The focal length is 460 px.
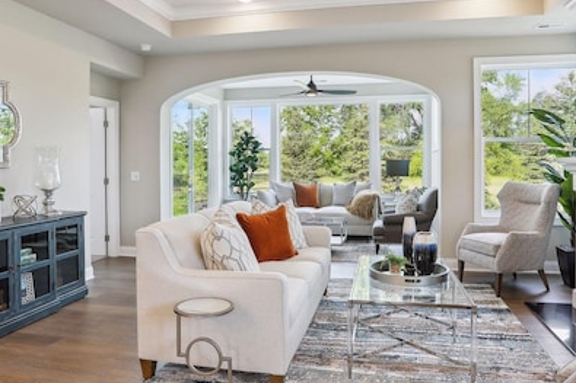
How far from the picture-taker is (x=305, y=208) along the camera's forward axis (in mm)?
7574

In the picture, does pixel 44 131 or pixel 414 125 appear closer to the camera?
pixel 44 131

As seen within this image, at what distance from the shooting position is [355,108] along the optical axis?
8.32m

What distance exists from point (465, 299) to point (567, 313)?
5.51ft

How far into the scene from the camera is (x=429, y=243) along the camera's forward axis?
2913mm

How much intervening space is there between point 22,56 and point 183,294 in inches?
115

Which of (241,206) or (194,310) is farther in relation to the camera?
(241,206)

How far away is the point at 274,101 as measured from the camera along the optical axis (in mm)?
8611

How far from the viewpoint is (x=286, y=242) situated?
3548mm

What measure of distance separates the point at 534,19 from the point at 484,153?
59.2 inches

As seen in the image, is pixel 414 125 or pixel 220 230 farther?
pixel 414 125

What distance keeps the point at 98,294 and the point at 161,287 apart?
2.19 meters

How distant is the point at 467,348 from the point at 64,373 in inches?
97.7

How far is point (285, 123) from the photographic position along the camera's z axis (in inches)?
343

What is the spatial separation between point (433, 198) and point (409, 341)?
3374 millimetres

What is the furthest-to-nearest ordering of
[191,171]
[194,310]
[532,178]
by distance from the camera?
[191,171] > [532,178] > [194,310]

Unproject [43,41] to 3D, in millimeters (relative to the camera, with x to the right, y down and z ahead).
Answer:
(-2283, -1408, 4263)

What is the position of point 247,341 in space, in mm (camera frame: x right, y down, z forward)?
(-213, 787, 2462)

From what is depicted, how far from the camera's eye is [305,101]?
8572 mm

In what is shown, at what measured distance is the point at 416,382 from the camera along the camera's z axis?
2.58 metres

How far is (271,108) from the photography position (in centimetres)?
869

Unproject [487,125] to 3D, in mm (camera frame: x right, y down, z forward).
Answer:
(2277, -752, 5109)

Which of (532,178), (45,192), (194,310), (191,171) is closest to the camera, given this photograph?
(194,310)
